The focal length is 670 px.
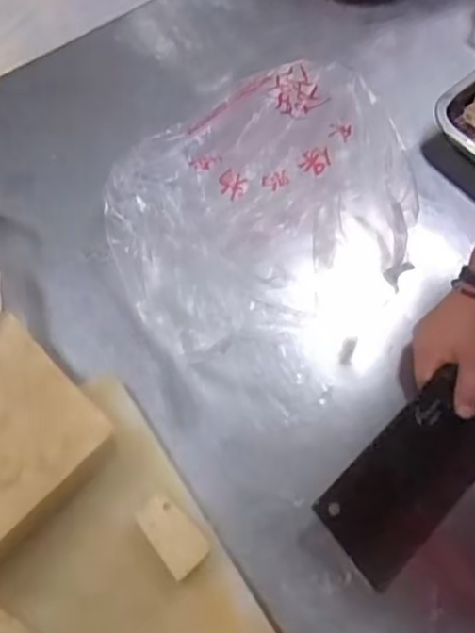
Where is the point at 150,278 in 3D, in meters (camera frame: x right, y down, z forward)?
(-0.087, -0.038, 0.657)

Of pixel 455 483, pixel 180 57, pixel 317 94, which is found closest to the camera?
pixel 455 483

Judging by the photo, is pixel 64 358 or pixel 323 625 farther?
pixel 64 358

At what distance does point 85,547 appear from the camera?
0.601 meters

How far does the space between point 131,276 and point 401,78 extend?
1.435 feet

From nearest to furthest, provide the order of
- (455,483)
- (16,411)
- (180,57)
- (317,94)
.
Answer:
(16,411)
(455,483)
(317,94)
(180,57)

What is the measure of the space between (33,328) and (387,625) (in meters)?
0.412

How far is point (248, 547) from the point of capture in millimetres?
621

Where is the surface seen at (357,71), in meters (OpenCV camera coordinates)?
(0.145, -0.295, 0.786)

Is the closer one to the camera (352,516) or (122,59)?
(352,516)

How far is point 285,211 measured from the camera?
671 millimetres

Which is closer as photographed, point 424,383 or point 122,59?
point 424,383

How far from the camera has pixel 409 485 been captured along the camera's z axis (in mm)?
628

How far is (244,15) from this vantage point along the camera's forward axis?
875 mm

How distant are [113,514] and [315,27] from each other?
25.63 inches

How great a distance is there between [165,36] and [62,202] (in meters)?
0.292

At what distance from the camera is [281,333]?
0.686 m

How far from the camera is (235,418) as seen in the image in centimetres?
66.3

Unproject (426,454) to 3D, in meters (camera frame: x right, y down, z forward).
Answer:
(0.165, 0.119, 0.636)

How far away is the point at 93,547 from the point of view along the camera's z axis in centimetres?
60.1

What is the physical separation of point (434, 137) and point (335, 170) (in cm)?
19.0

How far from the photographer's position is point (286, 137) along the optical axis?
715mm

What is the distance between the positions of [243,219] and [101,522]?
30.6cm
